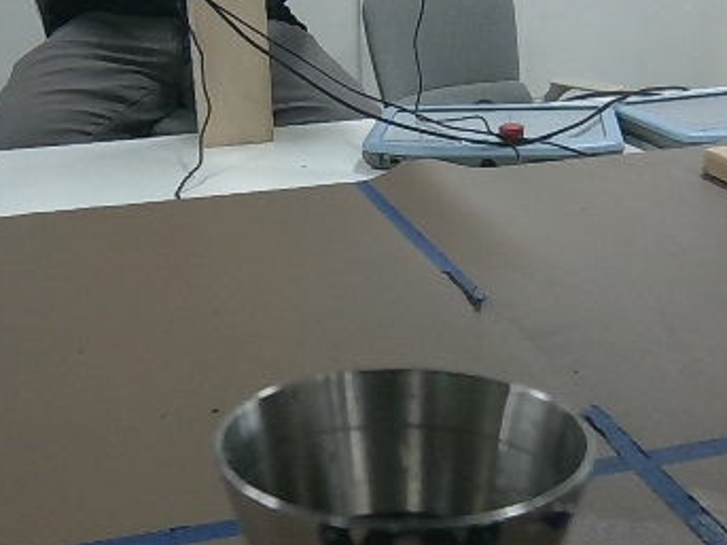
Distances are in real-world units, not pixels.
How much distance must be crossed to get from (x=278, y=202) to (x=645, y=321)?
0.945 ft

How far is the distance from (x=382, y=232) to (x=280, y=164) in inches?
23.75

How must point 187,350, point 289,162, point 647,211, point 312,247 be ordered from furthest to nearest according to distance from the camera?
1. point 289,162
2. point 647,211
3. point 312,247
4. point 187,350

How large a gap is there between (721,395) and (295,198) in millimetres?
355

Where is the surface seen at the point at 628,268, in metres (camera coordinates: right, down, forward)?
(0.143, -0.002, 0.540)

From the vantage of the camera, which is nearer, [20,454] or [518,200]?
[20,454]

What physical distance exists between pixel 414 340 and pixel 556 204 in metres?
0.228

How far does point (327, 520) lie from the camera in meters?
0.113

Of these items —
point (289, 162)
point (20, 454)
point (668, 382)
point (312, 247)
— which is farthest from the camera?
point (289, 162)

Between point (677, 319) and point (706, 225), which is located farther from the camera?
point (706, 225)

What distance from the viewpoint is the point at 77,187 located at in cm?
111.9

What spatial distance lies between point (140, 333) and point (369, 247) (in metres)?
0.163

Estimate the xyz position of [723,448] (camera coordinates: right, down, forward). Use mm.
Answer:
(132, 64, 366)

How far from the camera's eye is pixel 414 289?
51.9 cm

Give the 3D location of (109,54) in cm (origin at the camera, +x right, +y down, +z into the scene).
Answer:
(-39.2, -33.7, 150.8)

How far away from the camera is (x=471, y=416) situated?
0.151 meters

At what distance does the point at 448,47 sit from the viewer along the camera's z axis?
89.11 inches

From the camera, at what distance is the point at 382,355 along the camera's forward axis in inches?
17.55

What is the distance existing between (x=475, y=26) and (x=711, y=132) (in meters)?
1.214

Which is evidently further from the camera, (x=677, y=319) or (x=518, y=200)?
(x=518, y=200)

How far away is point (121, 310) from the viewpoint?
505 millimetres

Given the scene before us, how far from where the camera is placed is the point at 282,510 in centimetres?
11.6

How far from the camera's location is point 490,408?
0.150m
